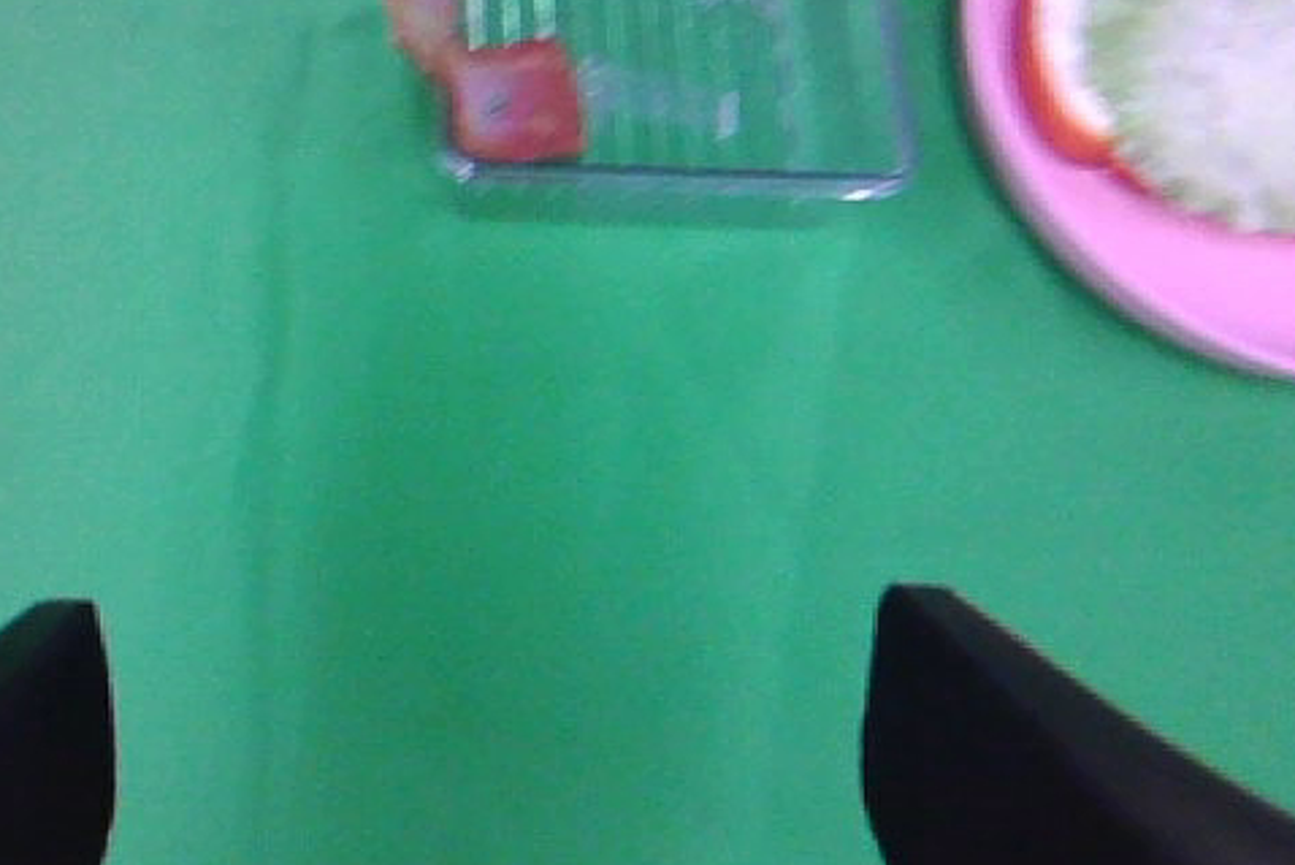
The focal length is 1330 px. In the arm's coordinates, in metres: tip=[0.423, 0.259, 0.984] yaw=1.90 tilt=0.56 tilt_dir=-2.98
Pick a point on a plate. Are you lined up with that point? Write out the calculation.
Plate: pixel (1258, 302)
Going straight down, the gripper lands at: (367, 619)
Error right in the image: about 0.275 m
Error up in the image: about 0.099 m
Image right, in the arm's axes = (cos(yaw), sin(yaw)) = (cos(1.90), sin(1.90)) = (-0.323, 0.946)
Image up, in the arm's axes = (-sin(yaw), cos(yaw)) = (-0.946, -0.323)
Move = error right * image right + error up * image up = 0.275 * (-0.323, 0.946) + 0.099 * (-0.946, -0.323) = (-0.182, 0.228) m
New position = tip + move = (0.423, 0.259) + (-0.182, 0.228) = (0.241, 0.487) m
Distance to move = sqrt((-0.182)^2 + 0.228^2) = 0.292 m
Lined up (within 0.02 m)? 0.292 >= 0.02, so no
